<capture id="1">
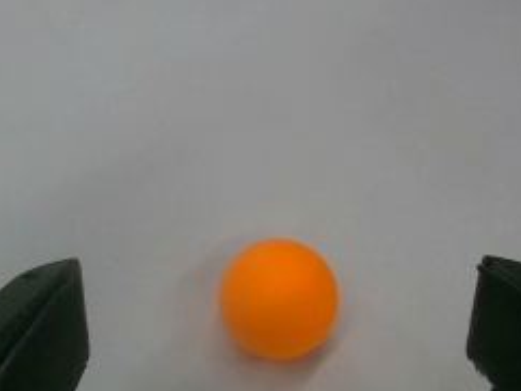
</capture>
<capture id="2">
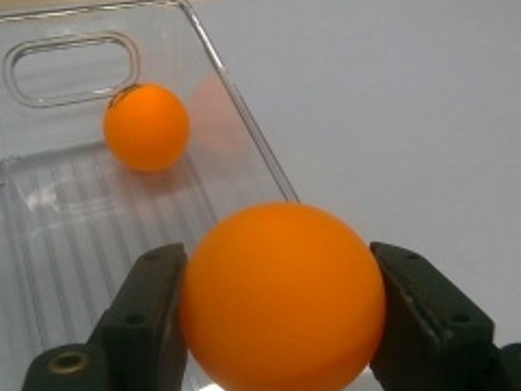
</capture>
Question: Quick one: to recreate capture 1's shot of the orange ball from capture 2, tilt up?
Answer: Yes.

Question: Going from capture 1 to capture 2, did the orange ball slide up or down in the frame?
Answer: Up.

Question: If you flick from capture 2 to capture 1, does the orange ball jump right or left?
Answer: Right.

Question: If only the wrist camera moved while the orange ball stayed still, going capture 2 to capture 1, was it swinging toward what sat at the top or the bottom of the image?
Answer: The top.

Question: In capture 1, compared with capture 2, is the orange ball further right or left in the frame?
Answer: Right.

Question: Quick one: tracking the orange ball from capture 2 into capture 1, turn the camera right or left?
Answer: Right.

